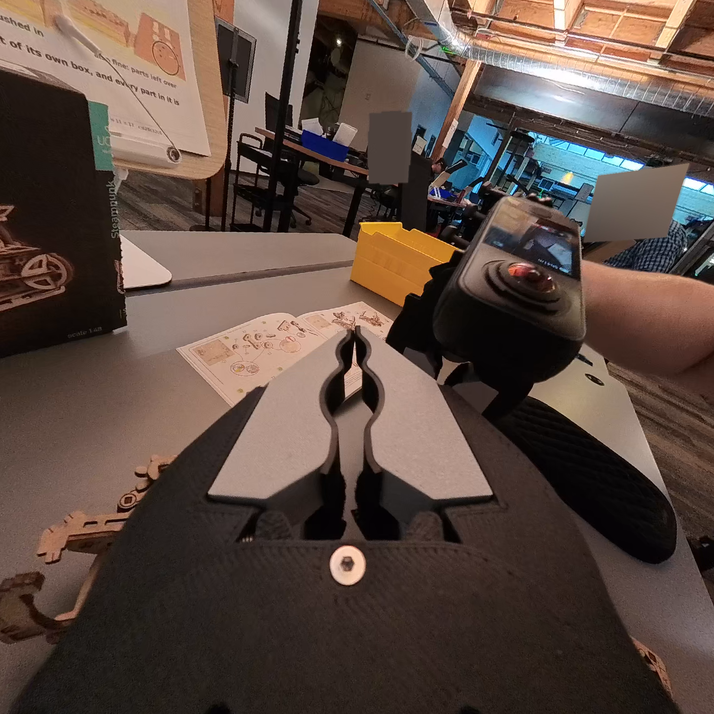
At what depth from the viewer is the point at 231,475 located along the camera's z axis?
69mm

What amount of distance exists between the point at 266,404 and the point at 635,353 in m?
0.34

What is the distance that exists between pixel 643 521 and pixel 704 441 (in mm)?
3143

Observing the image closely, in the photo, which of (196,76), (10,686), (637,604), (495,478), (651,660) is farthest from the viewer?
(196,76)

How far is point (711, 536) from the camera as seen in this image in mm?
1415

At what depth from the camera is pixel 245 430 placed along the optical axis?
0.08 m

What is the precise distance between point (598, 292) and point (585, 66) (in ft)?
20.19

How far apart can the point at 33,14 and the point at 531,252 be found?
35.4 centimetres

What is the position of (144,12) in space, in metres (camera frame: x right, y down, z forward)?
(-0.177, -0.287, 0.250)

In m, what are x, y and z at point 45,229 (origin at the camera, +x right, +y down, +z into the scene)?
(-0.200, -0.082, 0.192)

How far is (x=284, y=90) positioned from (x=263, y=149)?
76.7cm

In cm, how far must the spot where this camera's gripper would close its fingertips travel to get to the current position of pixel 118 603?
12.3

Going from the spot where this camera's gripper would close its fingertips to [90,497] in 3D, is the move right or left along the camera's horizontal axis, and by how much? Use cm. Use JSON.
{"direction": "left", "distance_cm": 14.6}

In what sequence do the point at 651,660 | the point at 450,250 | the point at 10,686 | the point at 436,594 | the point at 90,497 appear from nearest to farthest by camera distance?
the point at 436,594
the point at 10,686
the point at 90,497
the point at 651,660
the point at 450,250

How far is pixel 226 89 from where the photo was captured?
5.860ft

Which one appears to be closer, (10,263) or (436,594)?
(436,594)

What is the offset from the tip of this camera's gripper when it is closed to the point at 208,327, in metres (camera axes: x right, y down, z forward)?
(-0.157, -0.017, 0.165)

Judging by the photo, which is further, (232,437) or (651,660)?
(651,660)

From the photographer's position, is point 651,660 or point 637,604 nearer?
point 651,660

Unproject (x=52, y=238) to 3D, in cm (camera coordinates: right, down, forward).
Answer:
(-20.1, -7.8, 19.8)

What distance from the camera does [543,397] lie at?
44.4 cm

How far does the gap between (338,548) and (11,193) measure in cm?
26.2

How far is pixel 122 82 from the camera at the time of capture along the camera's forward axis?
244mm

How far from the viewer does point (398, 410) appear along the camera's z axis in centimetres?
8.6

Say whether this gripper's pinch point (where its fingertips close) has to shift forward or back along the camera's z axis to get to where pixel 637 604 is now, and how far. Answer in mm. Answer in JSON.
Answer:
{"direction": "forward", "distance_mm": 67}

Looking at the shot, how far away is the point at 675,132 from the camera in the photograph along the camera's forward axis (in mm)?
4251

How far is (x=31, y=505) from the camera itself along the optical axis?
0.15m
